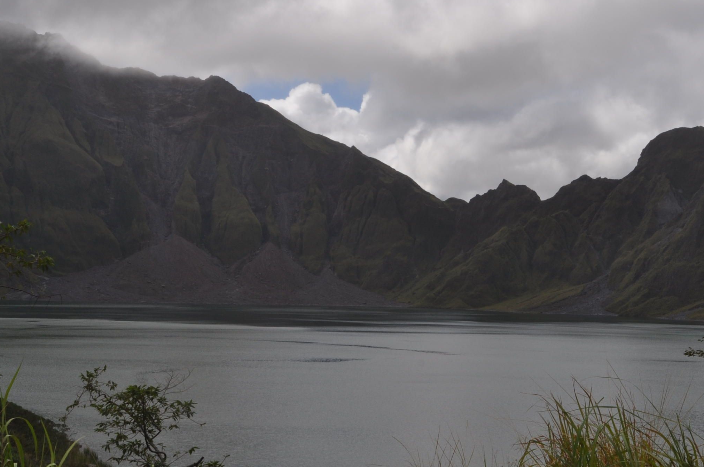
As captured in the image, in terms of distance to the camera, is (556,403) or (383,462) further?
(383,462)

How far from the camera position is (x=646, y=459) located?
4.54 metres

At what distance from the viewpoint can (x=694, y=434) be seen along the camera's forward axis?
5.81 m

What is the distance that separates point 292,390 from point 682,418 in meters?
24.1

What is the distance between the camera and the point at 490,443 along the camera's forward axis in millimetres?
31738

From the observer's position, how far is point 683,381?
54.3 meters

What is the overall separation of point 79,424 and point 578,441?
34.5 meters

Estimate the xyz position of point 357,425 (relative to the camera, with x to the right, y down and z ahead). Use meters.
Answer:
(0.25, 9.86, 37.29)

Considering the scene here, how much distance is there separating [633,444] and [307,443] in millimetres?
29148

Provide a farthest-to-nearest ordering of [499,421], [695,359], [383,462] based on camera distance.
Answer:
[695,359]
[499,421]
[383,462]

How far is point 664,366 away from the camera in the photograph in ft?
216

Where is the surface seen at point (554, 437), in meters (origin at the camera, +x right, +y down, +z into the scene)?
(1.42, 1.44, 5.11)

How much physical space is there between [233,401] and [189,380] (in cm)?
977

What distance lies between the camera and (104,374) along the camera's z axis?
159 feet

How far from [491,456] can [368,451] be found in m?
5.49

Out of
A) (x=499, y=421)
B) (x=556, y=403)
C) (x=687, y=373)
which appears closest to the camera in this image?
(x=556, y=403)

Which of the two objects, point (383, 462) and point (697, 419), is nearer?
point (383, 462)

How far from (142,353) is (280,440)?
36558 mm

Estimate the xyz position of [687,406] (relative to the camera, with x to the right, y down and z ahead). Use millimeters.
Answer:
(20716, 10674, 44815)

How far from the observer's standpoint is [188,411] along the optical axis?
16271 mm

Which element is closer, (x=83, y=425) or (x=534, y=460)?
(x=534, y=460)

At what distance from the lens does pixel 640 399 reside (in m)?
33.1

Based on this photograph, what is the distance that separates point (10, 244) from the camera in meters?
9.09
